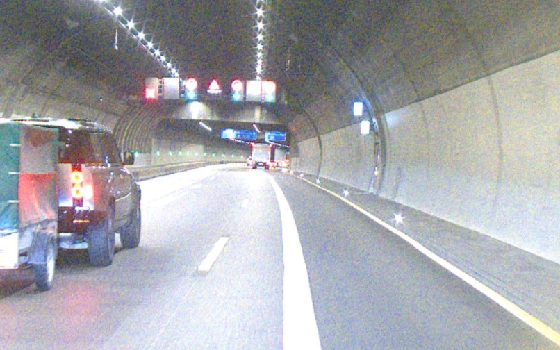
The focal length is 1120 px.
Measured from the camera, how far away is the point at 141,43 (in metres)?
63.1

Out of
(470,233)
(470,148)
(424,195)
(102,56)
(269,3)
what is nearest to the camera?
(470,233)

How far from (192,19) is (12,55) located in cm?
1273

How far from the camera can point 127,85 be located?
262 ft

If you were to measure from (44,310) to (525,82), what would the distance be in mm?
10644

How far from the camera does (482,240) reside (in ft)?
67.5

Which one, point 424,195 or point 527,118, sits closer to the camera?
point 527,118

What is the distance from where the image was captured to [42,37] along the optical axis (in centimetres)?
4830

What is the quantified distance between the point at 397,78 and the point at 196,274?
20.8 m

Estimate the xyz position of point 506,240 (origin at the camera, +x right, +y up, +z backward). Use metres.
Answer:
(4.07, -1.13, -20.06)

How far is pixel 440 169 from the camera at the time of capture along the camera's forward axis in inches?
1170

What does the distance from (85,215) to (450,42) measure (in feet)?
39.8

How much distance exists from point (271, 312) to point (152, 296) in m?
1.63

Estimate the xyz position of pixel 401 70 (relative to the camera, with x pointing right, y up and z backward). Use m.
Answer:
(3.53, 2.90, -32.48)

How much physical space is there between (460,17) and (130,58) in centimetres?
4900

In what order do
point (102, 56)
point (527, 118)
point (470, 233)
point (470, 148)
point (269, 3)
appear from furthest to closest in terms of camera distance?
point (102, 56) → point (269, 3) → point (470, 148) → point (470, 233) → point (527, 118)

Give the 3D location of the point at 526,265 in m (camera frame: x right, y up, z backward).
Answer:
(3.55, -1.24, -16.09)

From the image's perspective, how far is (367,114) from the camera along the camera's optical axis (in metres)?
46.6

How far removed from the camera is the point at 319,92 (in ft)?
211

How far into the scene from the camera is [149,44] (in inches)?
2564

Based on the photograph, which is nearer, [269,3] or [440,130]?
[440,130]

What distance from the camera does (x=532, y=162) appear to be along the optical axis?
62.7ft
